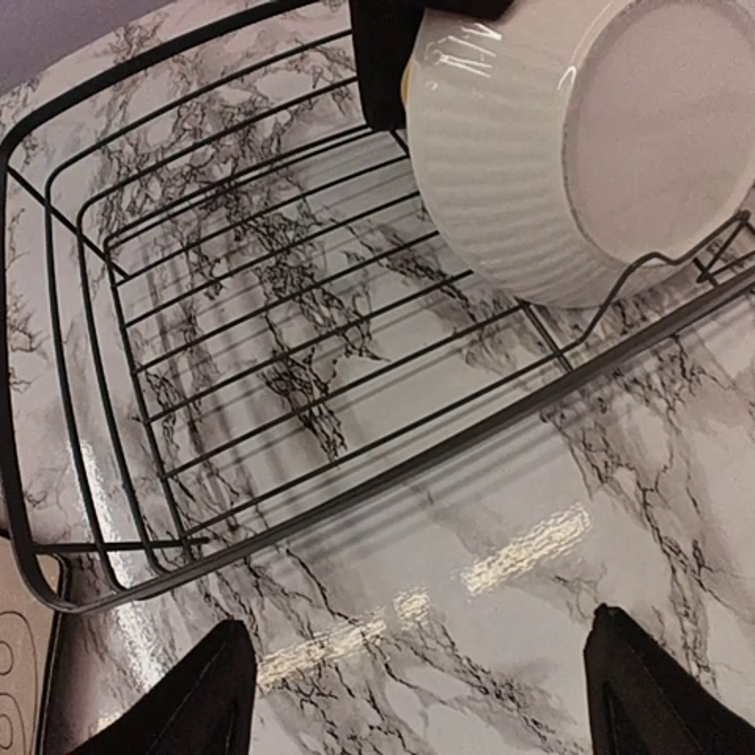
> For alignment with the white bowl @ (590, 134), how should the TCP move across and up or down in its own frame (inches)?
2.4 in right and 3.4 in up
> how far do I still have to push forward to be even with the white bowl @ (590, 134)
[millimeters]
128 mm
